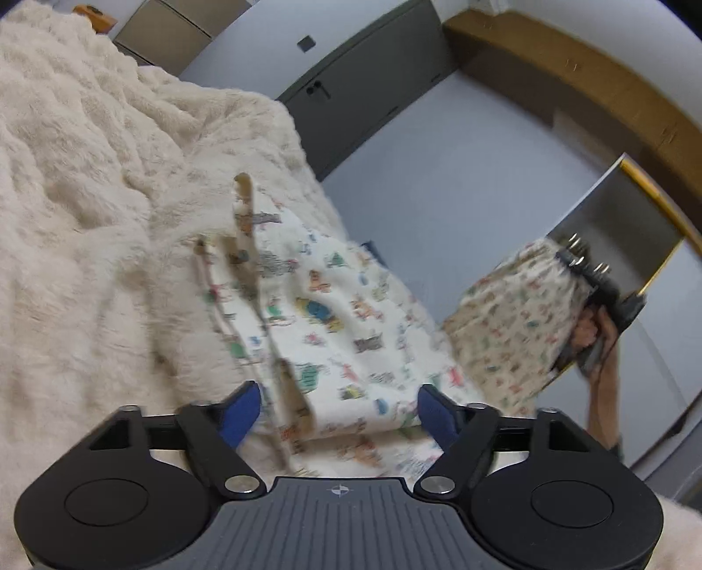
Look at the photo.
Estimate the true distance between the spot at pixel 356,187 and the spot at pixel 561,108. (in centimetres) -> 171.8
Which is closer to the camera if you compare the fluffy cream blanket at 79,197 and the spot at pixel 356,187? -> fluffy cream blanket at 79,197
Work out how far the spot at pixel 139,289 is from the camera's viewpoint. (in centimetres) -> 24.6
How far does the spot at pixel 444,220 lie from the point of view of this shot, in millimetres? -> 2142
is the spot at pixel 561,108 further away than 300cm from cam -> no
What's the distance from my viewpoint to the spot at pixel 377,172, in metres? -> 2.473
